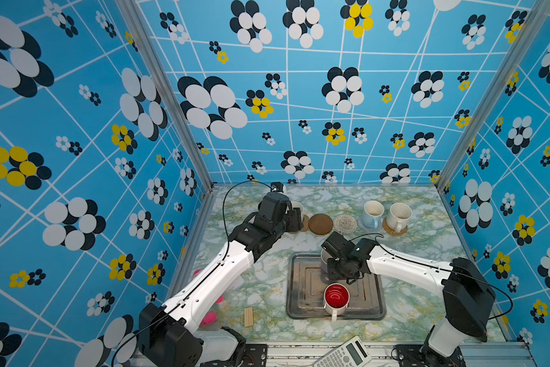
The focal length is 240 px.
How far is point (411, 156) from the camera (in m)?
1.131
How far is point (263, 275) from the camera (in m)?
0.934
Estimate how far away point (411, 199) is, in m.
1.163
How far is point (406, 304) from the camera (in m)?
0.859
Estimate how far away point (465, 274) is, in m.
0.460
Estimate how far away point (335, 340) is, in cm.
78.8
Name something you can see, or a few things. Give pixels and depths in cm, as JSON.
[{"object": "small wooden block", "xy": [248, 312], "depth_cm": 82.8}]
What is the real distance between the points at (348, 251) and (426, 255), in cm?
49.4
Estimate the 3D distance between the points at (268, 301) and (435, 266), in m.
0.595
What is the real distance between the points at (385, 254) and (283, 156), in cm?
73.9
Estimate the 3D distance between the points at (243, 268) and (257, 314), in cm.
40.5
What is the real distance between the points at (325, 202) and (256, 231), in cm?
64.9
